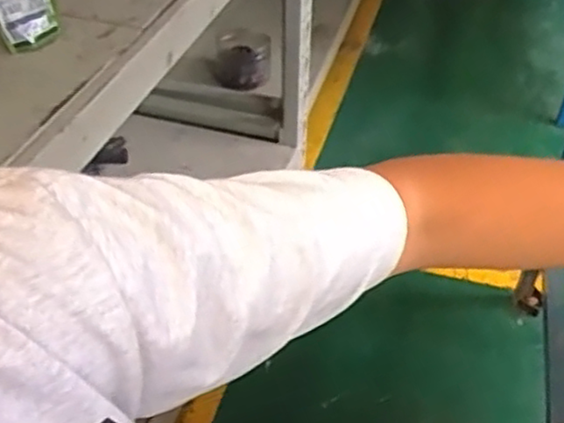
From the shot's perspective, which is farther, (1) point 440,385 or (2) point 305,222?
(1) point 440,385

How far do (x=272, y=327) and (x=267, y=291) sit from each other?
0.030 m

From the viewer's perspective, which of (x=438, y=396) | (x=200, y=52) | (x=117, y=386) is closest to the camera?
(x=117, y=386)

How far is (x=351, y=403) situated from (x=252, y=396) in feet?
0.629

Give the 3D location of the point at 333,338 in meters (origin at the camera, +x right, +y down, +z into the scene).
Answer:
(0.102, 0.253, 1.360)

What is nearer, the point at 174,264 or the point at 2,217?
the point at 2,217

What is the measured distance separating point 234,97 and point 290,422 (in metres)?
0.945

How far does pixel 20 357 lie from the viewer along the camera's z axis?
217mm

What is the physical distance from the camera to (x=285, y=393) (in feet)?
4.304

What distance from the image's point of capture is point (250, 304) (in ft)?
0.963

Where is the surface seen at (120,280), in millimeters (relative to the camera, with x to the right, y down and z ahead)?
(-58, 25, 250)

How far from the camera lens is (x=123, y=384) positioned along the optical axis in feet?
0.881

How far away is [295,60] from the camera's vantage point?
156.4 cm

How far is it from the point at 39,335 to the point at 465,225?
232 mm

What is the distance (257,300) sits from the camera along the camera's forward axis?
0.966ft

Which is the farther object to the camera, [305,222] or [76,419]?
[305,222]

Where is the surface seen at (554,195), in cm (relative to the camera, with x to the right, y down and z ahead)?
(14.6, -0.8, 36.2)

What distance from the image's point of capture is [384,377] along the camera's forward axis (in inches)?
53.11

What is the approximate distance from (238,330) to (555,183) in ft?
0.633

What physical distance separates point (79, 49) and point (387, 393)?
862 mm

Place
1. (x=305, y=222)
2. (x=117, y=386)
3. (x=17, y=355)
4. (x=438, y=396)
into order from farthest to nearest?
(x=438, y=396), (x=305, y=222), (x=117, y=386), (x=17, y=355)

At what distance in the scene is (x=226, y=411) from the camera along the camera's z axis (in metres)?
1.276

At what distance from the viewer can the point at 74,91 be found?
0.767m
